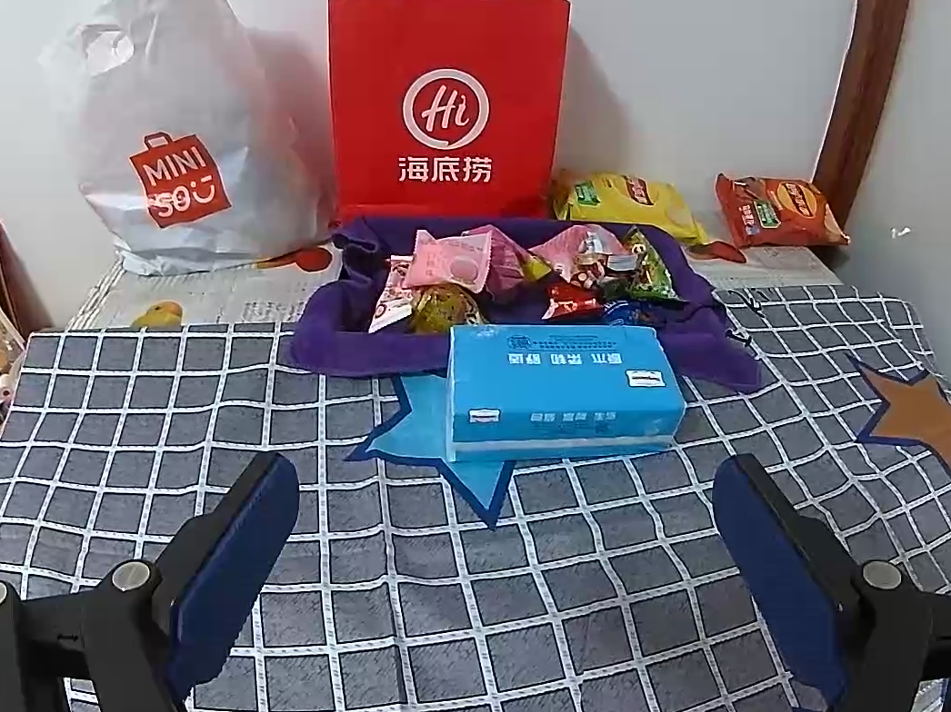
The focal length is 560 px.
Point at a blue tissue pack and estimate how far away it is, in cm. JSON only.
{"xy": [527, 390], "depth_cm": 35.6}
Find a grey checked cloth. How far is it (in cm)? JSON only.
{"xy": [568, 677], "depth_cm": 25.1}
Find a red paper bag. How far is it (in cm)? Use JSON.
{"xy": [442, 78], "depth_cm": 50.6}
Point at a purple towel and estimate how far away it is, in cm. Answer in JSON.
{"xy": [331, 341], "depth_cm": 41.4}
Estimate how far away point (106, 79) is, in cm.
37.3
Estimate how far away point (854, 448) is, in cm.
38.9
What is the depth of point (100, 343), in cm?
39.9
